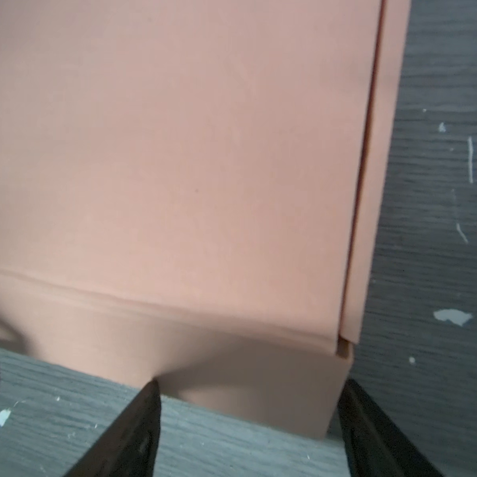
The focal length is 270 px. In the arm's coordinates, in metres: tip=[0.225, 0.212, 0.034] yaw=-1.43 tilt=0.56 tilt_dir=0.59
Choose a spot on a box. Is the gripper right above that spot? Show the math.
Box: at (169, 140)
Going straight down, the gripper lands at: (249, 393)
Gap right in the picture: about -0.017 m
Gap up in the picture: about 0.077 m
Picture right, in the arm's axes = (cos(yaw), sin(yaw)) = (cos(-1.43), sin(-1.43)) = (0.140, -0.990)
Picture up, in the arm's axes = (-sin(yaw), cos(yaw)) = (0.990, 0.140)
Move = gap right * picture right + gap up * picture up = -0.017 * (0.140, -0.990) + 0.077 * (0.990, 0.140) = (0.074, 0.028) m
Goal = tip + move = (0.225, 0.212) + (0.074, 0.028) = (0.299, 0.240) m
Length of the move = sqrt(0.074^2 + 0.028^2) = 0.079 m
Lined up (within 0.02 m)? 0.079 >= 0.02, so no
